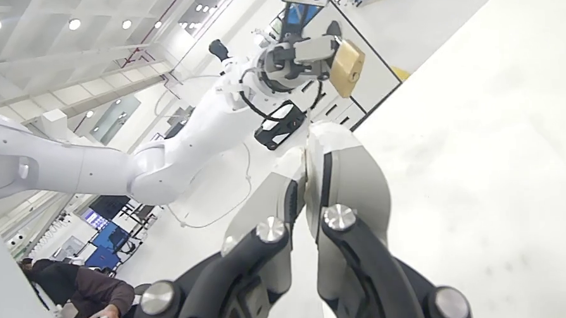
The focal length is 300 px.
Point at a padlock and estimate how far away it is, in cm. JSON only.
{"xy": [347, 68], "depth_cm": 27.3}
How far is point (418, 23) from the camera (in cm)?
317.4
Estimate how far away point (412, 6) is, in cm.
383.4
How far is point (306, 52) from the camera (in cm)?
31.5
